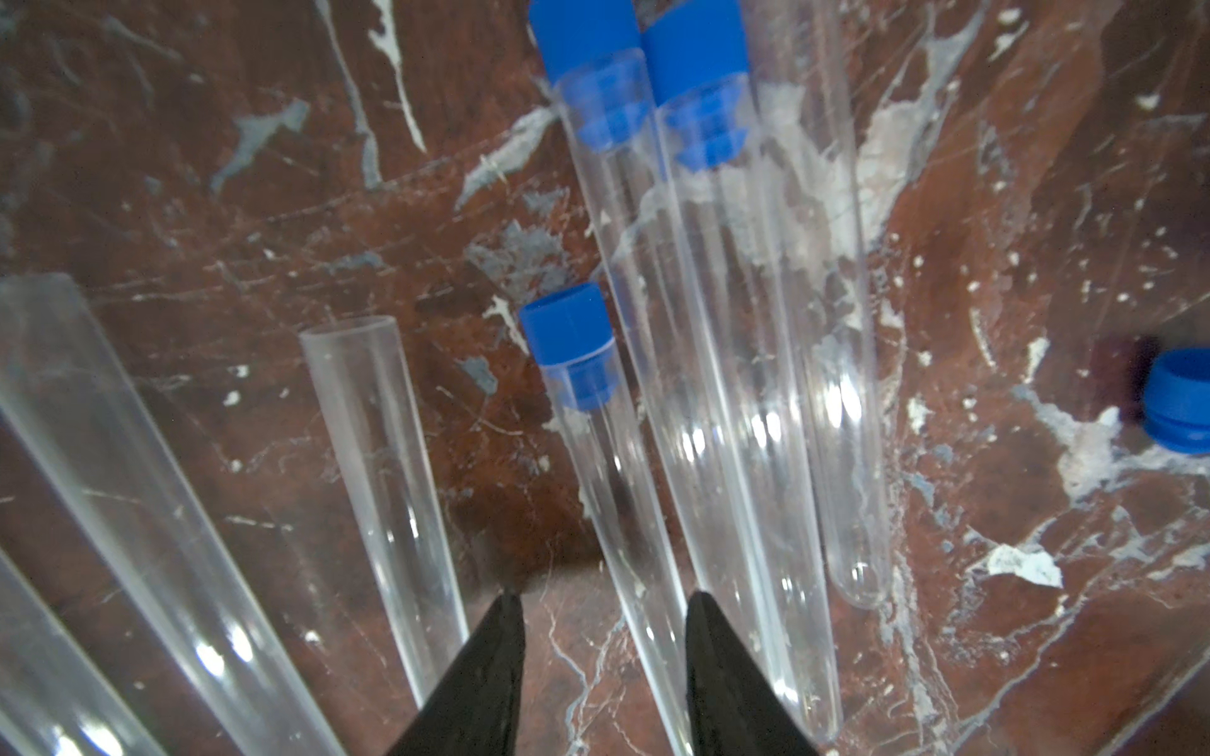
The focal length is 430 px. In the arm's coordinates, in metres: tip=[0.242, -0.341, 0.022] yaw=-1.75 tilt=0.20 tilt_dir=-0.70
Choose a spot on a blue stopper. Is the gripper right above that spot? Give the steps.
Blue stopper: pixel (564, 321)
Where the gripper would land: (599, 580)
Error right in the picture ≈ -0.007 m
Error up in the picture ≈ 0.063 m
Picture right, in the arm's axes = (cos(yaw), sin(yaw)) = (cos(-1.75), sin(-1.75)) = (-0.178, -0.984)
Picture up, in the arm's axes = (-sin(yaw), cos(yaw)) = (0.984, -0.178)
Move = error right × picture right + error up × picture up = -0.007 × (-0.178, -0.984) + 0.063 × (0.984, -0.178) = (0.063, -0.004) m
Target = tip + move = (0.242, -0.341) + (0.063, -0.004) = (0.305, -0.345) m
Length of the move = √(0.063² + (-0.004)²) = 0.063 m
Lined up (within 0.02 m)? 0.063 ≥ 0.02, so no
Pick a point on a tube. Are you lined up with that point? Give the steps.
Tube: pixel (355, 350)
Where the gripper would land: (599, 580)
Error right in the picture ≈ -0.049 m
Error up in the picture ≈ 0.056 m
Picture right, in the arm's axes = (cos(yaw), sin(yaw)) = (cos(-1.75), sin(-1.75)) = (-0.178, -0.984)
Picture up, in the arm's axes = (-sin(yaw), cos(yaw)) = (0.984, -0.178)
Move = error right × picture right + error up × picture up = -0.049 × (-0.178, -0.984) + 0.056 × (0.984, -0.178) = (0.064, 0.038) m
Target = tip + move = (0.242, -0.341) + (0.064, 0.038) = (0.306, -0.303) m
Length of the move = √(0.064² + 0.038²) = 0.074 m
Lined up (within 0.02 m)? 0.074 ≥ 0.02, so no
